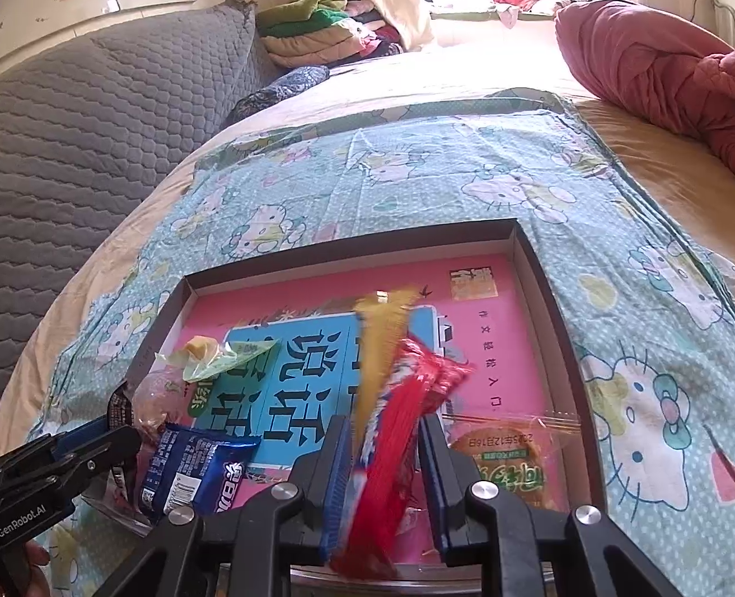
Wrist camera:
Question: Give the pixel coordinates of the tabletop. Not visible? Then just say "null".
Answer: null

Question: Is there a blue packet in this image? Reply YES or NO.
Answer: YES

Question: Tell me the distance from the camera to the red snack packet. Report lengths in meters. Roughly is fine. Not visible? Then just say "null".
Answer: About 0.10 m from the camera.

